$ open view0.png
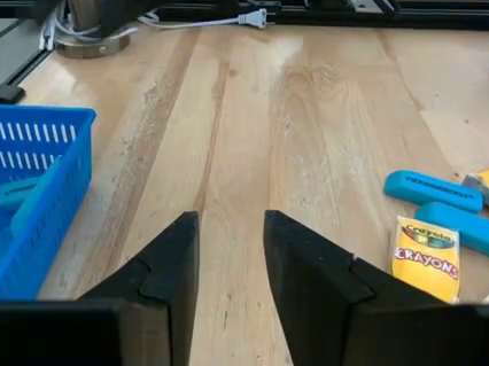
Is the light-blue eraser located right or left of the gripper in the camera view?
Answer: right
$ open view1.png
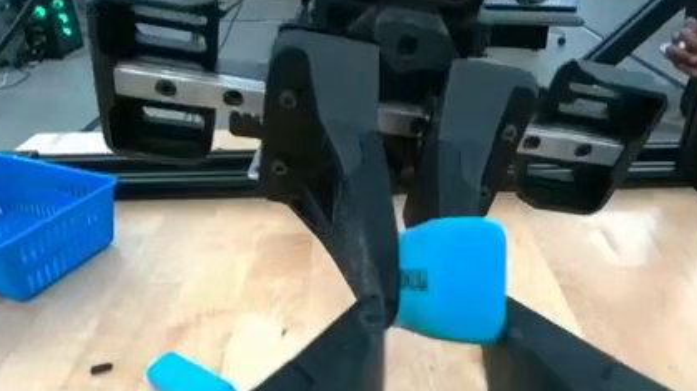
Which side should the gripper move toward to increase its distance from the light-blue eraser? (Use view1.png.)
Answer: right
